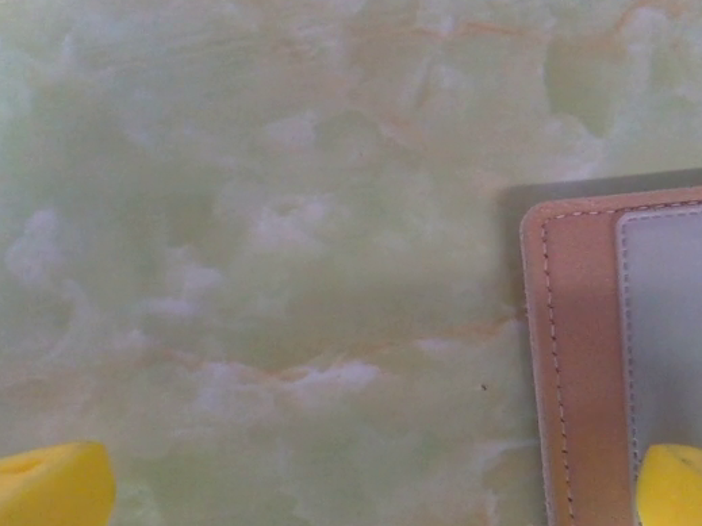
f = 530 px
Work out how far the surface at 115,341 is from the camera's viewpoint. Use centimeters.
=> around 10.4 centimeters
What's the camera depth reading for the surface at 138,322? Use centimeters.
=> around 10.4 centimeters
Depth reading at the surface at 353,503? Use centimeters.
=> around 10.0 centimeters
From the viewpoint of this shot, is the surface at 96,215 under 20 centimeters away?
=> yes
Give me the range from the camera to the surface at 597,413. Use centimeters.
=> around 9.8 centimeters
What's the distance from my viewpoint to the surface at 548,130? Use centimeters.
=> around 10.3 centimeters
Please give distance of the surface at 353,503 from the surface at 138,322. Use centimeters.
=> around 5.4 centimeters
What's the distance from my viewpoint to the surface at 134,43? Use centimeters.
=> around 10.8 centimeters
